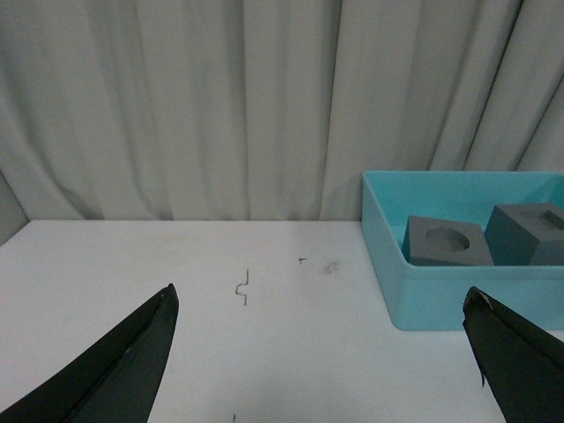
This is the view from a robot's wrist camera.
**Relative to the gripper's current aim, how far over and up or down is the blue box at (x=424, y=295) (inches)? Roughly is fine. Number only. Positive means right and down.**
6, 8

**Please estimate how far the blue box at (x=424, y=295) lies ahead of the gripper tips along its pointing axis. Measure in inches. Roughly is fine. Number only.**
8

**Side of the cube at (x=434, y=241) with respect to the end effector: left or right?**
right

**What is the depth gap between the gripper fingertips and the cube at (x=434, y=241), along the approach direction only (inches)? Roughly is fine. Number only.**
11

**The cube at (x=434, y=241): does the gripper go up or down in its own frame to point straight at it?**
down

